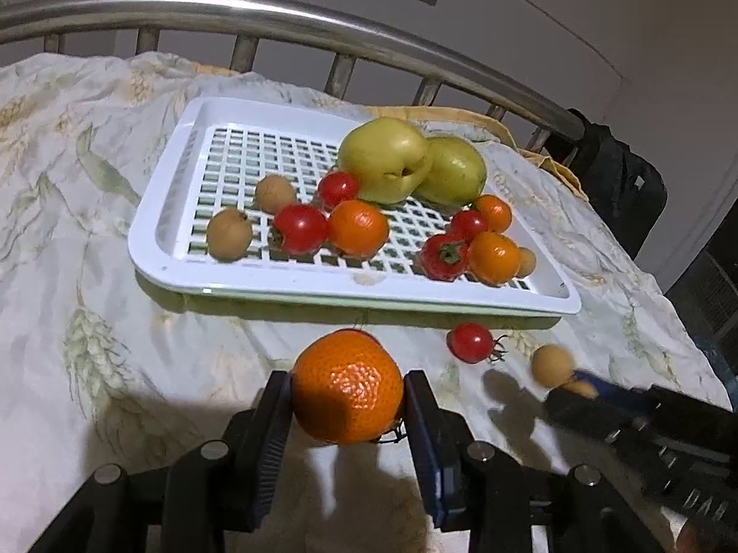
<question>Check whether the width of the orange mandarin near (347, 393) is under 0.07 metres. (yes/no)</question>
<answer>yes</answer>
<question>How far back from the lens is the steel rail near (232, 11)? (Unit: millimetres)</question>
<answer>The depth is 341 millimetres.</answer>
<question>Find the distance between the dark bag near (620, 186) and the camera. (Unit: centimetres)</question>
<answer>Approximately 66.7 centimetres.</answer>
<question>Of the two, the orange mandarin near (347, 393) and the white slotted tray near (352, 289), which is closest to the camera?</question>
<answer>The orange mandarin.</answer>
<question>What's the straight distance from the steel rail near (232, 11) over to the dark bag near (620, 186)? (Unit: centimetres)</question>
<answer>~86.0 centimetres</answer>
